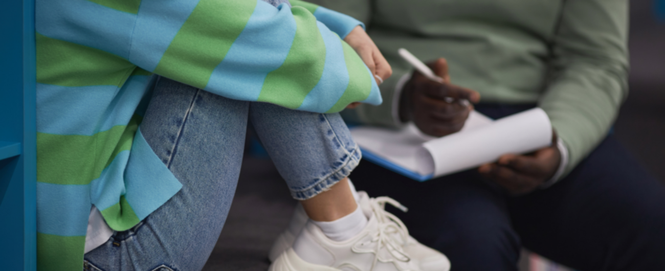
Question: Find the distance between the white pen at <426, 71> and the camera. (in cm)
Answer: 94.3 cm

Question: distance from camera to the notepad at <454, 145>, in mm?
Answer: 859 mm

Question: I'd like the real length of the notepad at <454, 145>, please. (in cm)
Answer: 30.6 cm

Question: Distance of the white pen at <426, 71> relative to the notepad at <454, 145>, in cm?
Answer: 15.2 cm

